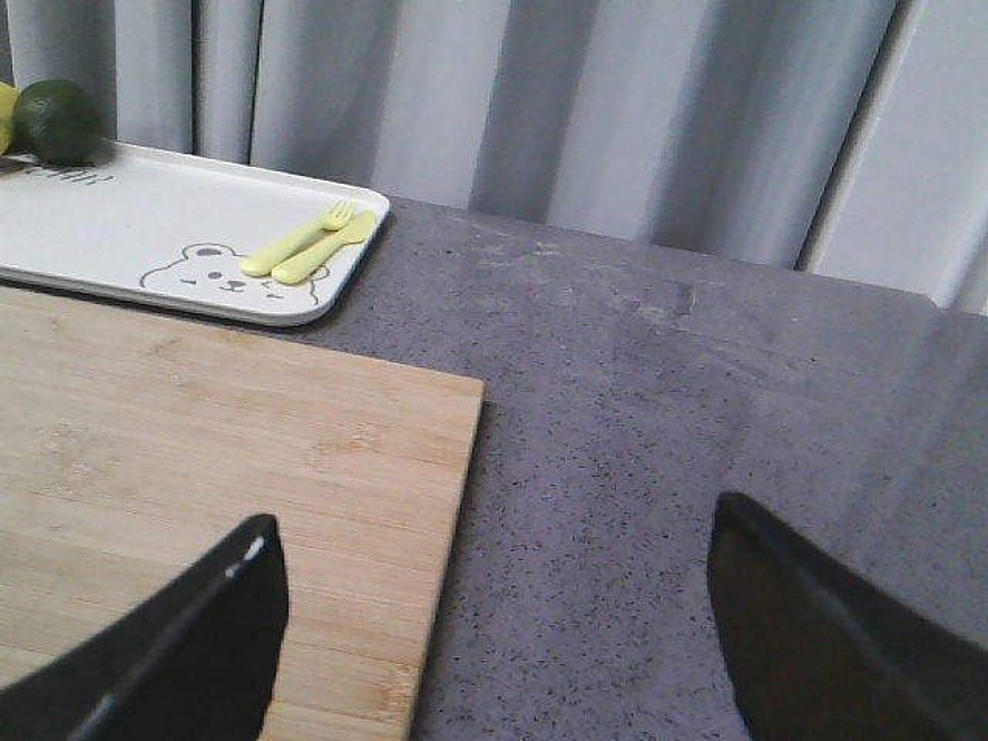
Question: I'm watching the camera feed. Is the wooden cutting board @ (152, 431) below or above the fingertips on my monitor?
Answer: above

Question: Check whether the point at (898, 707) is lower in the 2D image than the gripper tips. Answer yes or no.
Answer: yes

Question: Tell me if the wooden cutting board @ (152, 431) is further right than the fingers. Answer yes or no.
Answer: no

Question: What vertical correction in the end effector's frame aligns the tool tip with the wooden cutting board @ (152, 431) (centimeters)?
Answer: down: 8.8 centimeters

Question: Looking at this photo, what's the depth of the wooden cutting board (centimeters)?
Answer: 35.5 centimeters

